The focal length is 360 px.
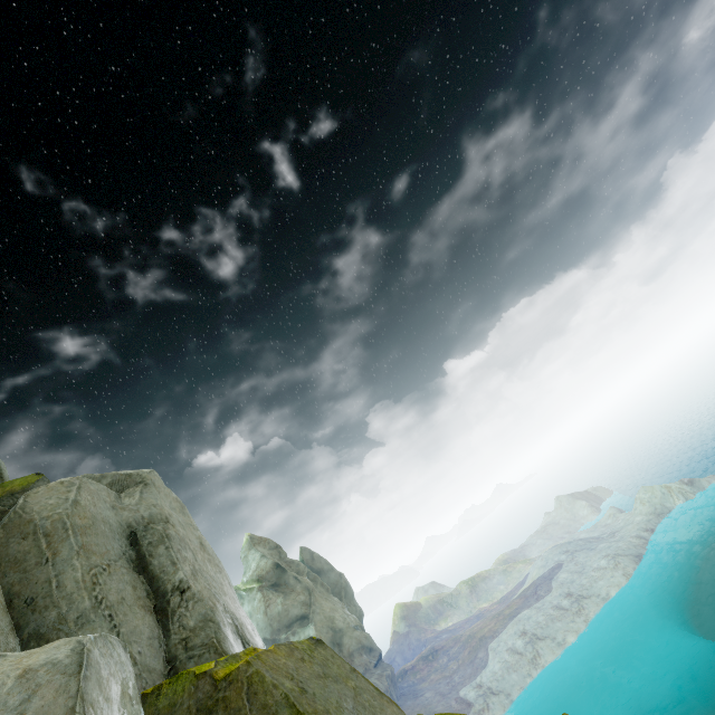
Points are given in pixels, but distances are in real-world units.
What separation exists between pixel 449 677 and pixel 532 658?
10.8 metres

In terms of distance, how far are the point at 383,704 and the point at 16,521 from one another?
10.1 m

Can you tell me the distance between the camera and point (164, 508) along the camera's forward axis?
13.6m

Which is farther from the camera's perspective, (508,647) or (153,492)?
(508,647)

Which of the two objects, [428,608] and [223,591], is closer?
[223,591]

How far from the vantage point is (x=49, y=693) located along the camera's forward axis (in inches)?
157

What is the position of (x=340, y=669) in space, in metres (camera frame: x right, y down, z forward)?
(-0.43, 7.68, 8.80)

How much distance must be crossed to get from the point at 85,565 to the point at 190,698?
13.9 ft

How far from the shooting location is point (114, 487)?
14234 millimetres

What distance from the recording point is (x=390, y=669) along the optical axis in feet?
148

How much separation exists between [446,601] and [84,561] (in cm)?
7685

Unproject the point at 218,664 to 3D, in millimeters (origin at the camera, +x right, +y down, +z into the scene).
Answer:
(-3100, 6836, 7969)

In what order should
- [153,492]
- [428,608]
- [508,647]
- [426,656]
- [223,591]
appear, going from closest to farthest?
[223,591], [153,492], [508,647], [426,656], [428,608]

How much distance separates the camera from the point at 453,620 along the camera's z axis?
2542 inches

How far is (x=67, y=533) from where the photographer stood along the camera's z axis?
9.15 m

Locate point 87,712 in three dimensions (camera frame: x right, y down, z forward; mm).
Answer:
(-3005, 3951, 3982)

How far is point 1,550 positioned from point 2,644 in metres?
2.89

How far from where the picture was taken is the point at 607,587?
139 ft

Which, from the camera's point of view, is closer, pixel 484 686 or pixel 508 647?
pixel 484 686

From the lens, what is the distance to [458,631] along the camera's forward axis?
57375 mm

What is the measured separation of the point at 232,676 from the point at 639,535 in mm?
59937

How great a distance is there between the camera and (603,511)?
76.8 meters

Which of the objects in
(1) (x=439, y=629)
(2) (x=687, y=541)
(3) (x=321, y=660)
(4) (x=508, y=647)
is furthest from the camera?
(1) (x=439, y=629)
